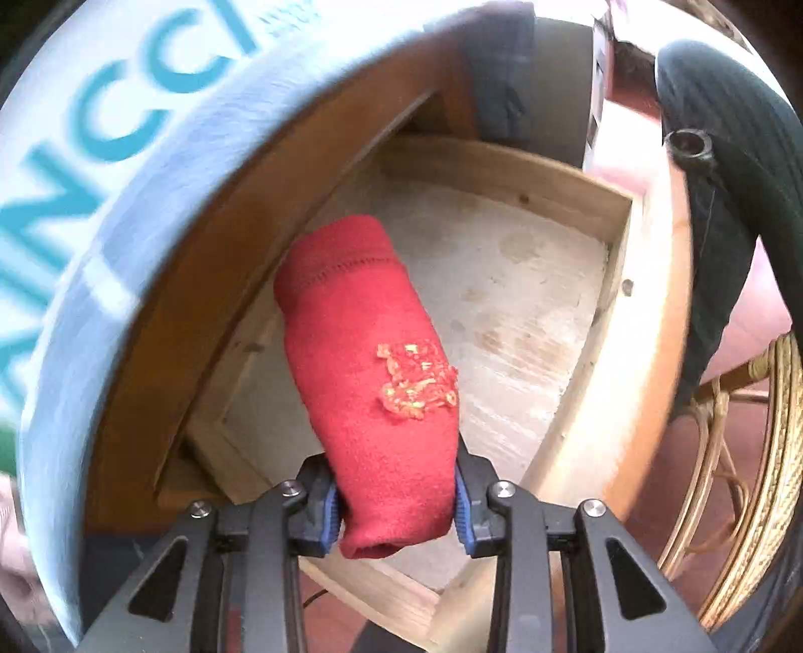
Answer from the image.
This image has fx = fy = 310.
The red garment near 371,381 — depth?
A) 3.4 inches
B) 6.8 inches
A
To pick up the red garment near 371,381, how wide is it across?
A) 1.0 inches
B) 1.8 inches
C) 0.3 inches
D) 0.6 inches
B
